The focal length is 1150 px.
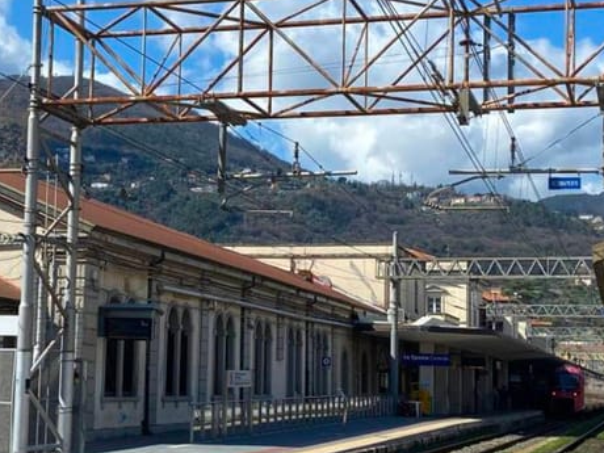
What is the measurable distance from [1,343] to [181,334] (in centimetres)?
795

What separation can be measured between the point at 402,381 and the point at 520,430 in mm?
11627

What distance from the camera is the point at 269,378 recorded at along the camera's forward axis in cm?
4224

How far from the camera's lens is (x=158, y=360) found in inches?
1279

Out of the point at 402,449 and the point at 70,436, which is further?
the point at 402,449

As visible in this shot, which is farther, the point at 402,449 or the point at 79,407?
the point at 402,449

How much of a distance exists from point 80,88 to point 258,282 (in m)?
20.9

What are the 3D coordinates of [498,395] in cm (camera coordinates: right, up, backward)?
(1307, -1134, -7861)

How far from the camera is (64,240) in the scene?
19.9 metres

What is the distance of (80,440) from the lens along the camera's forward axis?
2066 cm

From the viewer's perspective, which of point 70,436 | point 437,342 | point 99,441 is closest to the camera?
point 70,436

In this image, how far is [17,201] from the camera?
27.9 meters

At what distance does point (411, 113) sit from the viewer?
18.3m

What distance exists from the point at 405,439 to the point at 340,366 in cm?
1995

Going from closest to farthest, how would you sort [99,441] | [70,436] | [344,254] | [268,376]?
[70,436] < [99,441] < [268,376] < [344,254]

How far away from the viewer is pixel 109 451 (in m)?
24.5

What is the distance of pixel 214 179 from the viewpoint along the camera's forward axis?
22.6 m

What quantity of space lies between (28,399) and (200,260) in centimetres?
1603

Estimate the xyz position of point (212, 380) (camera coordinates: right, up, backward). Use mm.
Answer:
(-2866, -4903, -36704)

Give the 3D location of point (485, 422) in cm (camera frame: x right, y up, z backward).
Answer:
(761, -818, -4902)

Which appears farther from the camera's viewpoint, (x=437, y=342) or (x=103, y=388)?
(x=437, y=342)

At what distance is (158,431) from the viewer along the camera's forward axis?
32019mm

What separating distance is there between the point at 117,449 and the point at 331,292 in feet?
109
